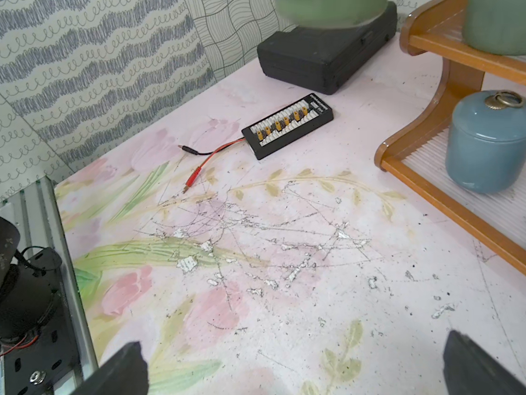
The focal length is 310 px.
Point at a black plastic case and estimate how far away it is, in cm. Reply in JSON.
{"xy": [307, 57], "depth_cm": 53.7}
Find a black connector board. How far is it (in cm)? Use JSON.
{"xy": [307, 114], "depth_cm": 50.6}
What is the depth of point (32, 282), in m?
0.36
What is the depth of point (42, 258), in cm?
43.6
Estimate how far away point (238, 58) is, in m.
0.75
